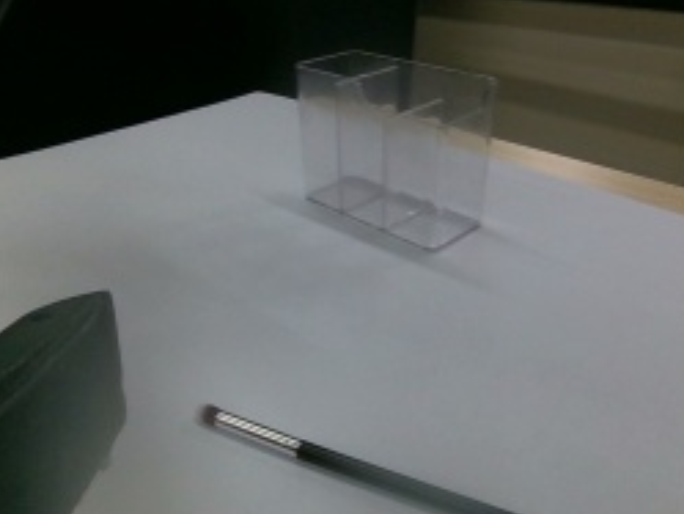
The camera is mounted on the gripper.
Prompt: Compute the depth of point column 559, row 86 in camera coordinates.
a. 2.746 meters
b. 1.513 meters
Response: b

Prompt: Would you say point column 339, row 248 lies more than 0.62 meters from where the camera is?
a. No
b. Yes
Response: a

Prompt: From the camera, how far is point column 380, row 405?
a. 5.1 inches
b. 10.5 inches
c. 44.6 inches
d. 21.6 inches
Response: b

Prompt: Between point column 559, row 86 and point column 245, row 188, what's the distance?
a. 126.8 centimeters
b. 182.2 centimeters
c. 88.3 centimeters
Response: a

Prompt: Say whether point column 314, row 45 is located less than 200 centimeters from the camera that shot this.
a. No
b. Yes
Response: b

